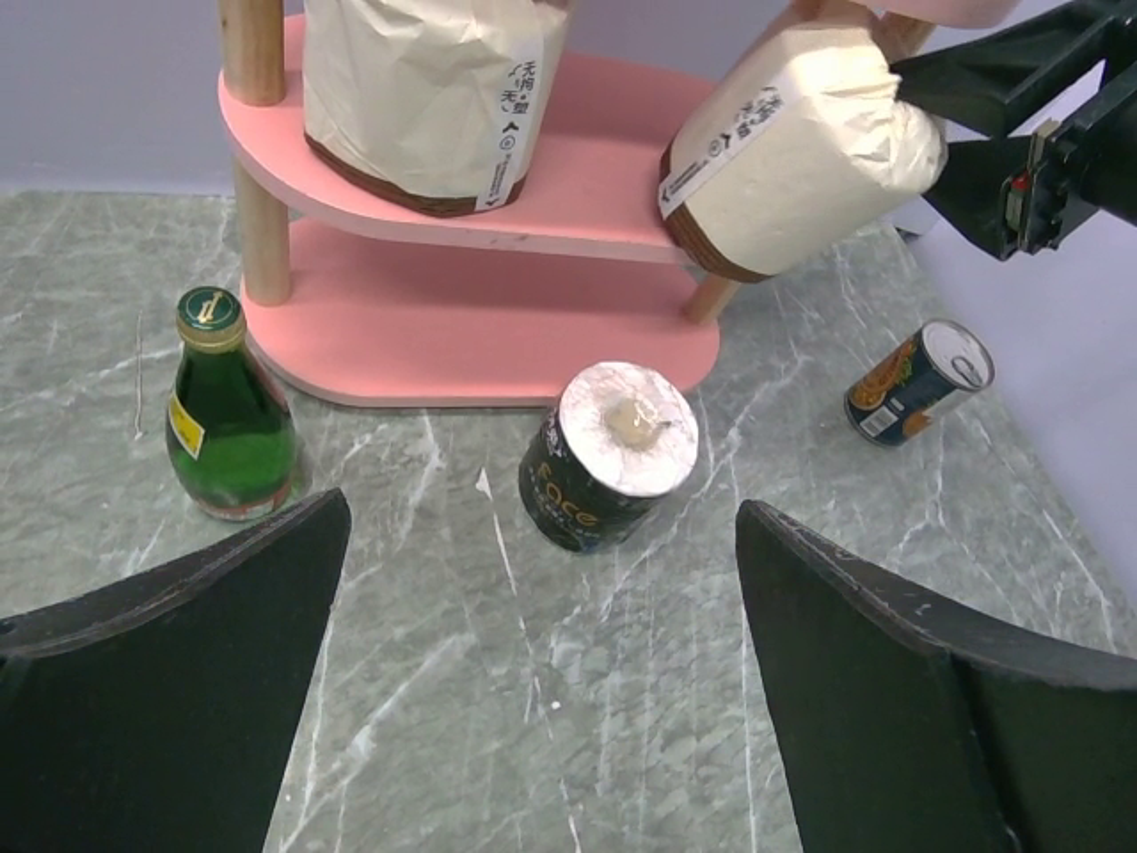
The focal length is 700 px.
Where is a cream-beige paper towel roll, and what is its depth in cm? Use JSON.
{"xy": [423, 89], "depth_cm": 29.6}
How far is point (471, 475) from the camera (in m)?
0.516
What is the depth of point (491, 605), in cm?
47.2
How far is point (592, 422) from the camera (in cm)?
44.3
